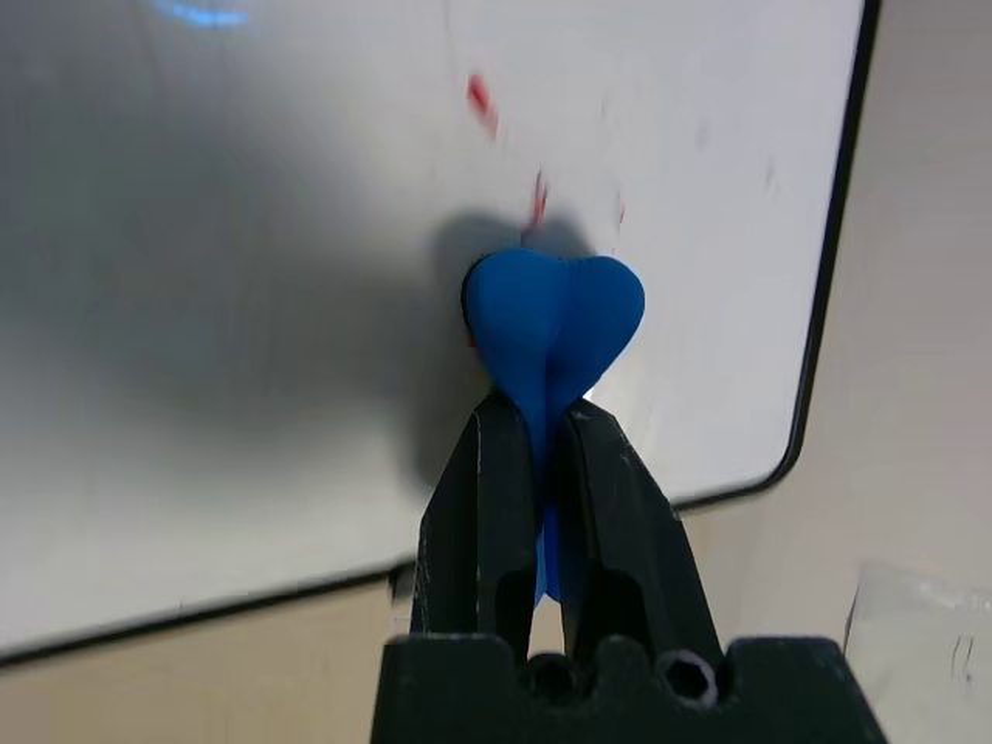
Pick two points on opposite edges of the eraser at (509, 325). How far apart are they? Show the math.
Real span ≈ 3.1 cm
Endpoints: (462, 295), (595, 380)
Span in the image = √((595 − 462)² + (380 − 295)²) = 158 px
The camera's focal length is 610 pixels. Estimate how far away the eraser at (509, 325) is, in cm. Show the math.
Depth = focal length × real span ÷ span in the image = 610 × 3.1 ÷ 158 = 12.0 cm
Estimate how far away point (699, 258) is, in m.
0.14
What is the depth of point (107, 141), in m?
0.09
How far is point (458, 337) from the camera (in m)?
0.13
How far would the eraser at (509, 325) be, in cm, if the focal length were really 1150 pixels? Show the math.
Depth = focal length × real span ÷ span in the image = 1150 × 3.1 ÷ 158 = 22.6 cm
